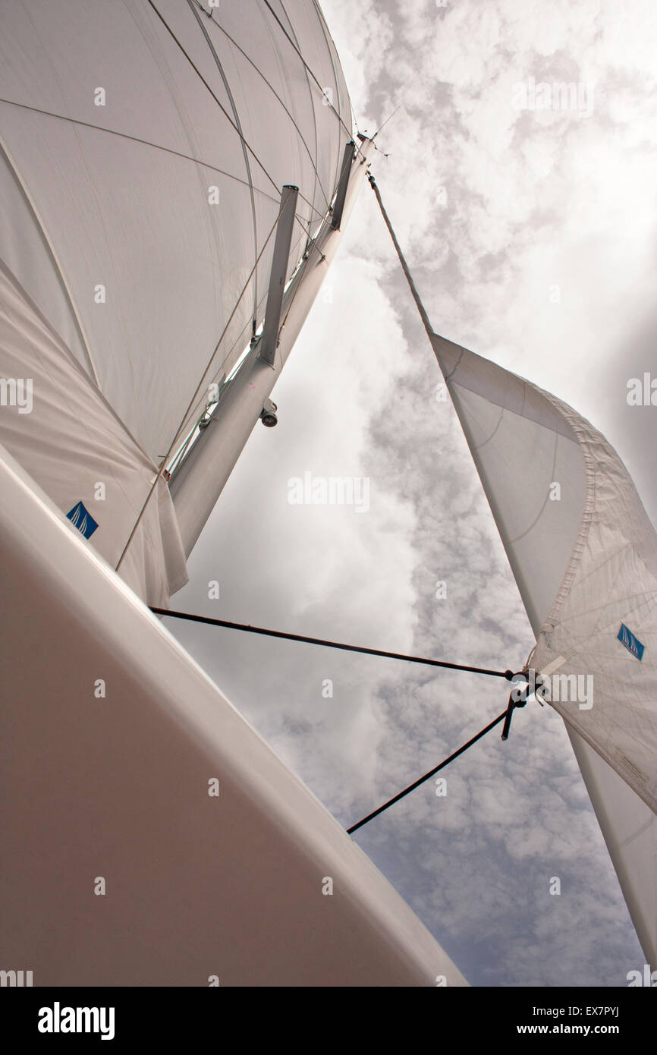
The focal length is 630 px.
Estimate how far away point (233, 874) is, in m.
0.965
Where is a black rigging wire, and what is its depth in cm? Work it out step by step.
Position in the image: (334, 644)
Edges: (151, 610), (511, 676)
Span in pixels = √((511 − 151)² + (676 − 610)²) = 366 px
True span ≈ 200.0 cm
Depth = focal length × true span ÷ span in pixels = 630 × 200.0 ÷ 366 = 344.3 cm
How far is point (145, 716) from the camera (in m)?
0.937
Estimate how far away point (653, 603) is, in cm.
391.3
